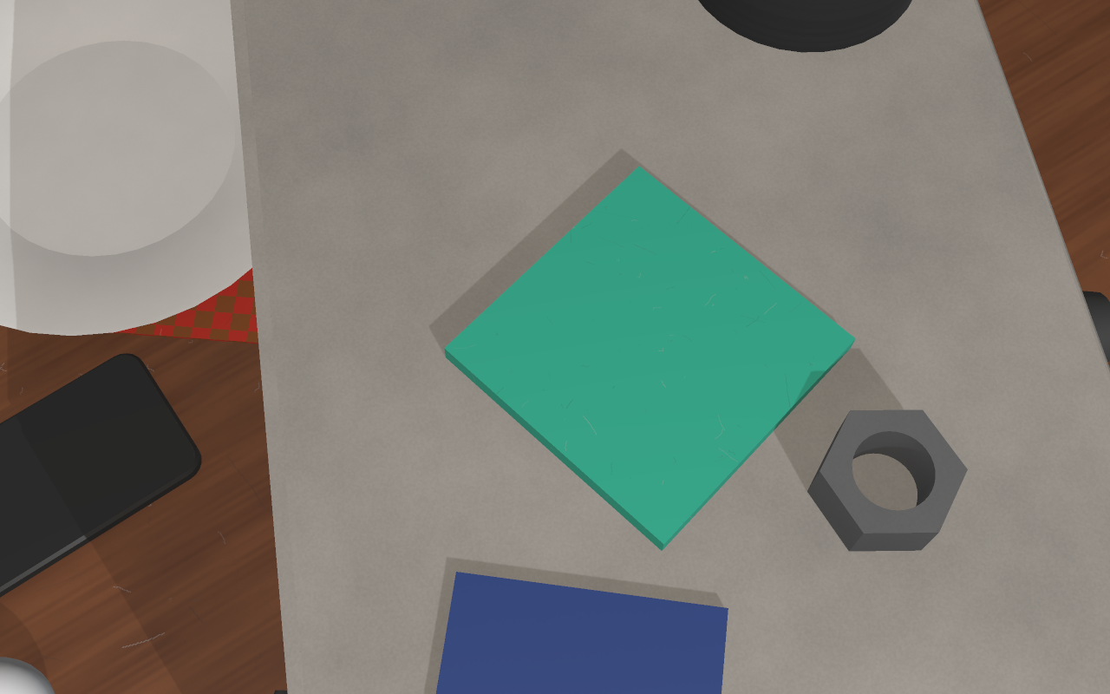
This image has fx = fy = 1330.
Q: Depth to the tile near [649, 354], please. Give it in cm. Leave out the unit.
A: 36
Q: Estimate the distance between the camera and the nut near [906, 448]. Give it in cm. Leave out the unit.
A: 34
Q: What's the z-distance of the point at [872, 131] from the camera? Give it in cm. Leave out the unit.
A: 39
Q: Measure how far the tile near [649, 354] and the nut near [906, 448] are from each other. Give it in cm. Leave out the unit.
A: 7
